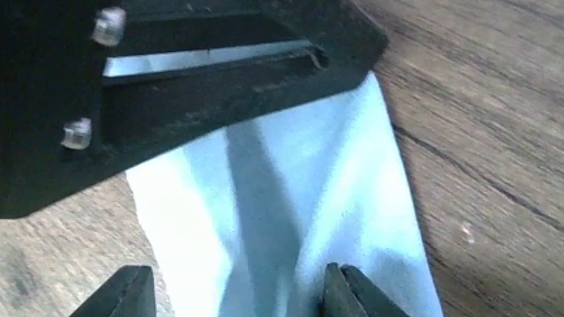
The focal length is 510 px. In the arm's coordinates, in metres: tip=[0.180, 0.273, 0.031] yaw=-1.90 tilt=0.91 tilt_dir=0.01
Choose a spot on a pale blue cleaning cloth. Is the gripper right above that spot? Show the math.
Pale blue cleaning cloth: pixel (286, 193)
Spot straight below the gripper: (271, 300)
Gap right in the image ~ 0.005 m
Gap up in the image ~ 0.024 m
Image right, in the arm's axes = (cos(yaw), sin(yaw)) = (cos(-1.90), sin(-1.90)) = (-0.323, -0.946)
Image up, in the arm's axes = (-sin(yaw), cos(yaw)) = (0.946, -0.323)
Move = gap right * image right + gap up * image up = 0.005 * (-0.323, -0.946) + 0.024 * (0.946, -0.323) = (0.021, -0.012) m
Target = tip + move = (0.180, 0.273) + (0.021, -0.012) = (0.201, 0.261) m
Distance to move = sqrt(0.021**2 + (-0.012)**2) = 0.024 m
Lined up (within 0.02 m)? 0.024 >= 0.02, so no
